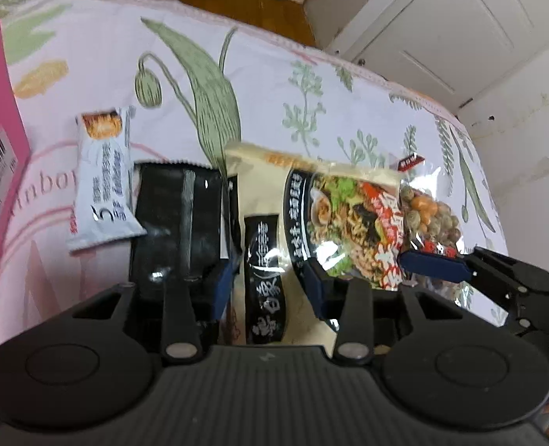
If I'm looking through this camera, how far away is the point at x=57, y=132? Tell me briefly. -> The camera sees the point at x=57, y=132 at a depth of 15.4 cm.
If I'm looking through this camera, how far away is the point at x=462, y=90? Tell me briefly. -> The camera sees the point at x=462, y=90 at a depth of 129.2 cm.
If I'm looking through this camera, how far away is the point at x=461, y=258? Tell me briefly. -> The camera sees the point at x=461, y=258 at a depth of 18.8 cm.
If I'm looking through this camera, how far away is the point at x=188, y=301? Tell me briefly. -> The camera sees the point at x=188, y=301 at a depth of 8.7 cm.
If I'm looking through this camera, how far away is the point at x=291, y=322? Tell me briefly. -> The camera sees the point at x=291, y=322 at a depth of 15.6 cm.
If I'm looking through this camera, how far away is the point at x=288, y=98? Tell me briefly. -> The camera sees the point at x=288, y=98 at a depth of 26.2 cm.
